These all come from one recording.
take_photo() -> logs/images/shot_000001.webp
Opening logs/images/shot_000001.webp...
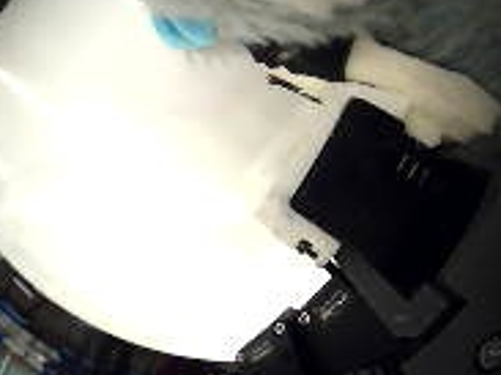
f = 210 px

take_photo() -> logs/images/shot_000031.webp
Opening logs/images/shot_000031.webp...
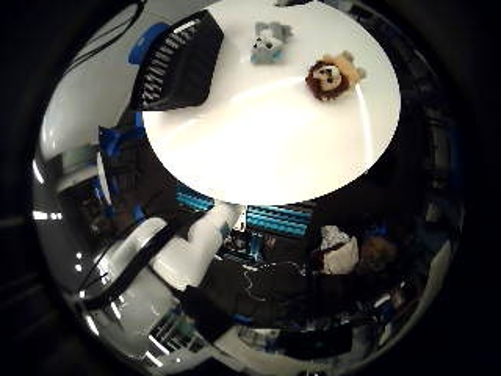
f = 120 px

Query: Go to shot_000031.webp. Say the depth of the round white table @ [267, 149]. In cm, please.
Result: 30.6 centimeters
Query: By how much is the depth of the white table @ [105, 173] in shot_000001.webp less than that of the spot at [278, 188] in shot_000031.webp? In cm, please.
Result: 19.6 centimeters
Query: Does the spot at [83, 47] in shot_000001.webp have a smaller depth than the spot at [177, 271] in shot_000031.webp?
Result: yes
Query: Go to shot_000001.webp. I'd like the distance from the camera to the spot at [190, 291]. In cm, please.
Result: 18.9 centimeters
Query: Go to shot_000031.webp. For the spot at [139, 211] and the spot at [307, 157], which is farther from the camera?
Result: the spot at [139, 211]
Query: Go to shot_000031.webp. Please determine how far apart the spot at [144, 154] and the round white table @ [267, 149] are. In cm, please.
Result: 262.9 centimeters
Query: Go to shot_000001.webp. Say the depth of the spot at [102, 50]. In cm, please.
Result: 9.2 centimeters
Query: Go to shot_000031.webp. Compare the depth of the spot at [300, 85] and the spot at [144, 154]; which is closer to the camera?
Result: the spot at [300, 85]
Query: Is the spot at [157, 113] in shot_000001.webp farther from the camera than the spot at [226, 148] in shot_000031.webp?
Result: no
